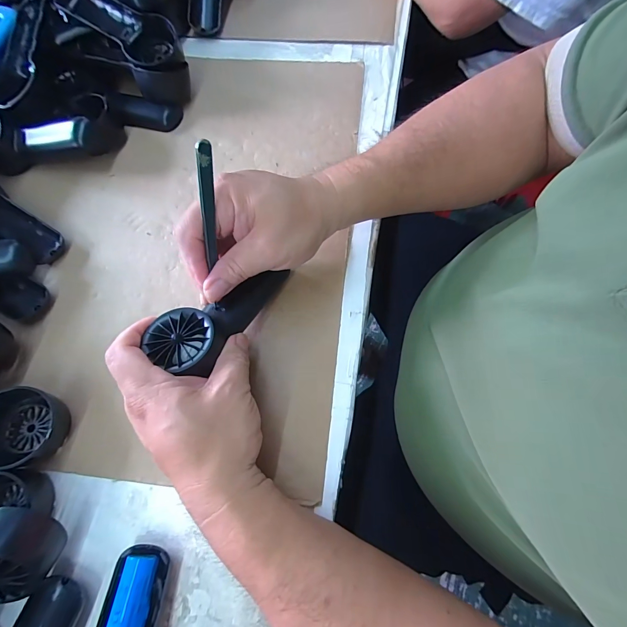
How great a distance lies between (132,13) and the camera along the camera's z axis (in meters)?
0.380

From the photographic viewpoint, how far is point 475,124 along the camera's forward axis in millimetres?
267

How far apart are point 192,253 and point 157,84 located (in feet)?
0.920

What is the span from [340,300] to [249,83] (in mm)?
316

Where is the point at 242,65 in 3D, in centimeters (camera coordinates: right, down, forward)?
(-9.3, -32.5, 44.1)

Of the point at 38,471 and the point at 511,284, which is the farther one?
the point at 38,471

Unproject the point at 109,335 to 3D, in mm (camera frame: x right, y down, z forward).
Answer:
(-195, 21, 322)

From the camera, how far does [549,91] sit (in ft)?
0.863

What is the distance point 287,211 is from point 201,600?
0.964ft

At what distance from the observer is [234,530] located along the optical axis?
0.203 m

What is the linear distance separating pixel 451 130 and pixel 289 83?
0.258 metres

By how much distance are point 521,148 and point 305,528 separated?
33.7 centimetres

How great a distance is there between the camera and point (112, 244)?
0.357 metres

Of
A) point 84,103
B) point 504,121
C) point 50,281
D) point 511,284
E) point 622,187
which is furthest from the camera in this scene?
point 84,103

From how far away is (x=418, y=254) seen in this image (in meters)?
0.508

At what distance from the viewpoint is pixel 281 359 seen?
30.2 cm

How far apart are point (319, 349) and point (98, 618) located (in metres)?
0.252

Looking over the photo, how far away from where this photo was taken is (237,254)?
24.6 centimetres

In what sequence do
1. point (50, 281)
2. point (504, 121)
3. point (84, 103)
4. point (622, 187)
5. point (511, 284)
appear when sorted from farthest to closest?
1. point (84, 103)
2. point (50, 281)
3. point (504, 121)
4. point (511, 284)
5. point (622, 187)

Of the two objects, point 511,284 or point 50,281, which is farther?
point 50,281

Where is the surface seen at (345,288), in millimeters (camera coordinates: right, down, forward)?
(32, -24, 330)

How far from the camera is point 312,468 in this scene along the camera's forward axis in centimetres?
27.4

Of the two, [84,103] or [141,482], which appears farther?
[84,103]
